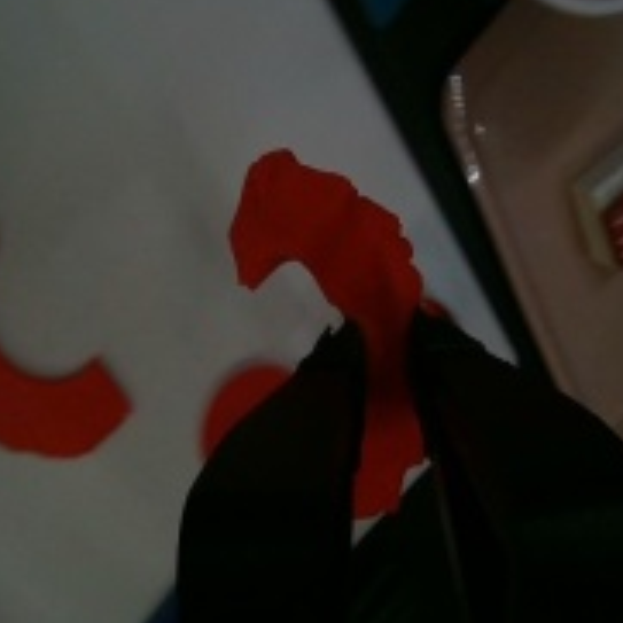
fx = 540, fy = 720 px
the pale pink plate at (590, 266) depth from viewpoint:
0.287 m.
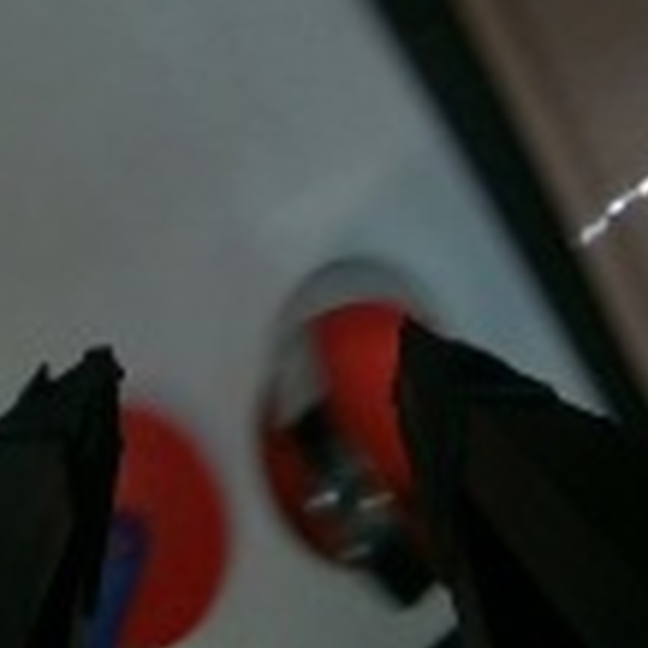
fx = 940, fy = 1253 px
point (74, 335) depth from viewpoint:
0.261 m.
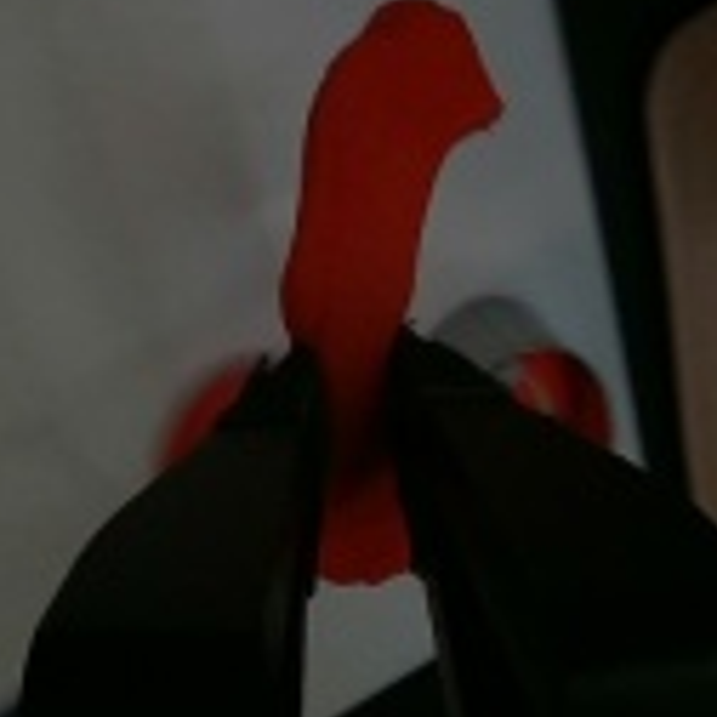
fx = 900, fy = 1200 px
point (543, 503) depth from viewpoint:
0.092 m.
